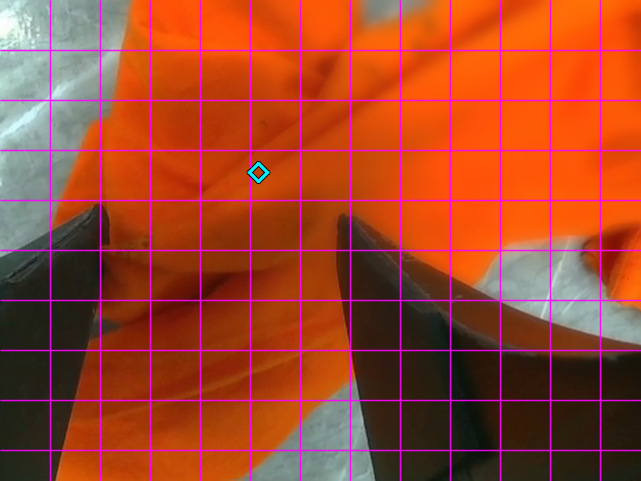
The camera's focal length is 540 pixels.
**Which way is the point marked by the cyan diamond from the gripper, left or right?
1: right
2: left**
1

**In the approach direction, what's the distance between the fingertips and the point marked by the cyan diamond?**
1.8 centimetres

